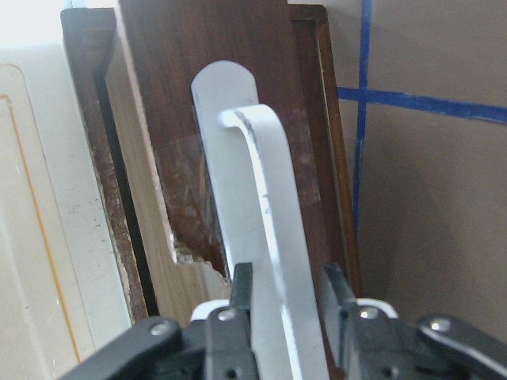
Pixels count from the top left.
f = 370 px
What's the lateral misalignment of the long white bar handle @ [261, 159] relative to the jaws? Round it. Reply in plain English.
I need to move sideways to line up with the long white bar handle @ [261, 159], and the move is 1cm left.
